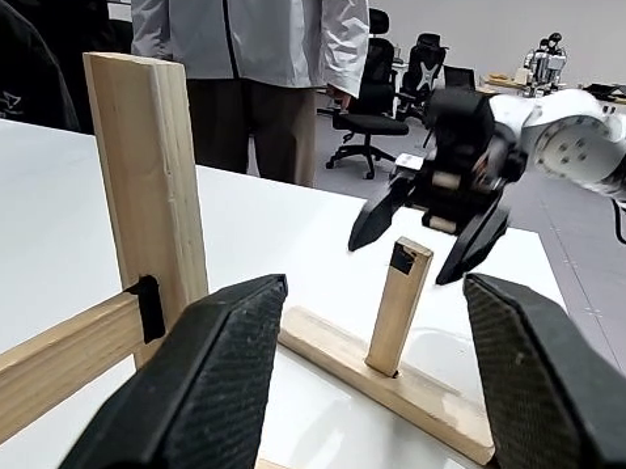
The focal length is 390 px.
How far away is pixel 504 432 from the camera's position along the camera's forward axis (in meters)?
0.069

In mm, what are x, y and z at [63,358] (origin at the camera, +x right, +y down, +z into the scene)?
(-92, 46, 158)

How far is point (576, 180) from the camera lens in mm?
313

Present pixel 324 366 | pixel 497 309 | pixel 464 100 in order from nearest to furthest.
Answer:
1. pixel 497 309
2. pixel 464 100
3. pixel 324 366

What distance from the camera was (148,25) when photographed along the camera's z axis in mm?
1036

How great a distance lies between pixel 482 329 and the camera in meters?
0.082

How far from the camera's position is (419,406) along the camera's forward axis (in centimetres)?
28.5

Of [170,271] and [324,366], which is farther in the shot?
[324,366]

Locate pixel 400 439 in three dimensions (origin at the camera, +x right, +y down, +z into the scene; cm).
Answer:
(6.4, 15.3, 28.1)

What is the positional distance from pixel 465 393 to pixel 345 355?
109 mm

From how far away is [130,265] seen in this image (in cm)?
19.6

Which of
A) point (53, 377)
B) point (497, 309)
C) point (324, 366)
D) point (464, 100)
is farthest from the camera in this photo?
point (324, 366)

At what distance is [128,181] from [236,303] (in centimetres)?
12.7

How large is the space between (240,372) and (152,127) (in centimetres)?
13.1

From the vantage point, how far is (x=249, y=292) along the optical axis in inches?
3.30

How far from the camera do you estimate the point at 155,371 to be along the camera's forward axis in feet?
0.207

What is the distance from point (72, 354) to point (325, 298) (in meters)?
0.283

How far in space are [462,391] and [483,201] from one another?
0.167 meters

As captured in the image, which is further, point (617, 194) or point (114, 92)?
point (617, 194)

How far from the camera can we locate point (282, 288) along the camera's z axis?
100 millimetres

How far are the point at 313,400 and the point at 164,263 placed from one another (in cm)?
18.1

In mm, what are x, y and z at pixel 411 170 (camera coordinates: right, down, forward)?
(71, -46, 281)
